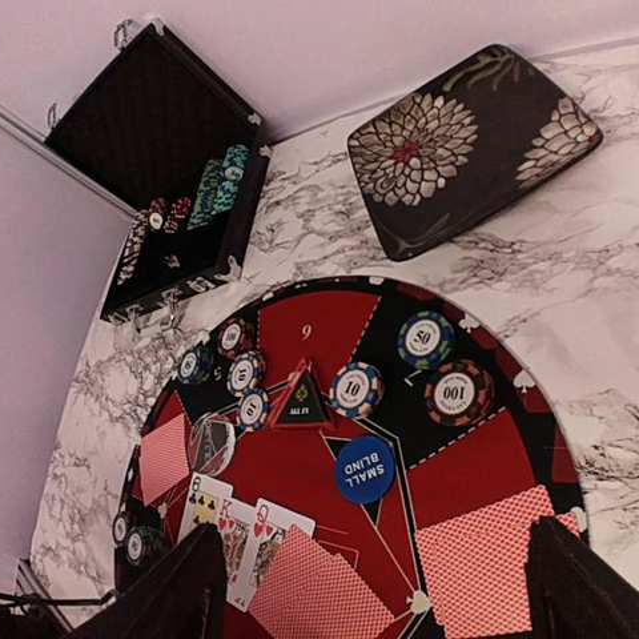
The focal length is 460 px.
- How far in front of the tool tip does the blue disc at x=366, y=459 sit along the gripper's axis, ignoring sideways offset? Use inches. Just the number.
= 7
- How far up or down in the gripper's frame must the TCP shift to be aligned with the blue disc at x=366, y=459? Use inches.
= 5 down
